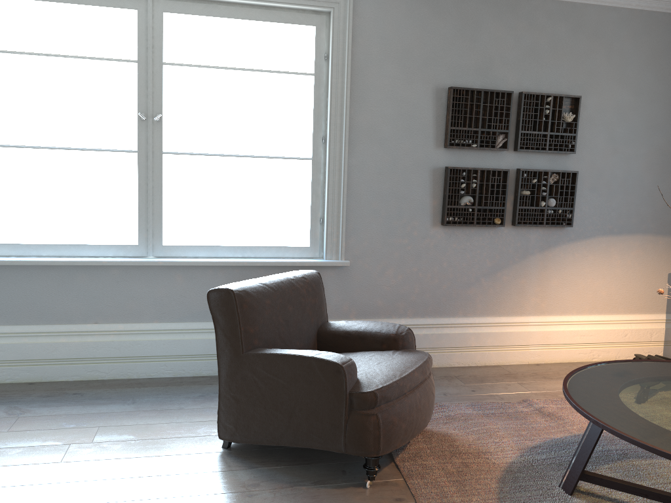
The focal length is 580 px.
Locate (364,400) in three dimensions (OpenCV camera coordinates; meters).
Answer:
(0.12, 0.63, 2.40)

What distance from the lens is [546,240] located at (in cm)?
433

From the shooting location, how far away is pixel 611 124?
4.34 m

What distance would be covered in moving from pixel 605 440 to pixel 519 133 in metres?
2.14

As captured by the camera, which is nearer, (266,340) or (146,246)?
(266,340)

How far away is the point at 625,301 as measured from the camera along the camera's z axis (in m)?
4.53

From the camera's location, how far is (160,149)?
3.72 m

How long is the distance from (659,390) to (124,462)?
2328 mm

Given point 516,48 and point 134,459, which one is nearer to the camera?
point 134,459

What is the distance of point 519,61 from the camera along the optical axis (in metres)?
4.13

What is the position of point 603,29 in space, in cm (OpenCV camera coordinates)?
(196, -159, 425)

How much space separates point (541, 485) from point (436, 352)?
1.71m

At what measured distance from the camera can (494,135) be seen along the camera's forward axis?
412 cm

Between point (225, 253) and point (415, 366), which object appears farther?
point (225, 253)

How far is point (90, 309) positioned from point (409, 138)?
239 centimetres

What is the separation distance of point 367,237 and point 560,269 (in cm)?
153

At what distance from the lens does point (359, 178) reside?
398cm

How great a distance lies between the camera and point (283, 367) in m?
2.55

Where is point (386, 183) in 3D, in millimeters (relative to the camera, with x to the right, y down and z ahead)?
(352, -443, 4022)

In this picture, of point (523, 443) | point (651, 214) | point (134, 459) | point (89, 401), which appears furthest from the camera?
point (651, 214)

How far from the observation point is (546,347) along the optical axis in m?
4.38

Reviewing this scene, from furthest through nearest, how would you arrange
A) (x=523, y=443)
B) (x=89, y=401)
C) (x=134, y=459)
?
1. (x=89, y=401)
2. (x=523, y=443)
3. (x=134, y=459)

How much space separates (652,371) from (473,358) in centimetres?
171
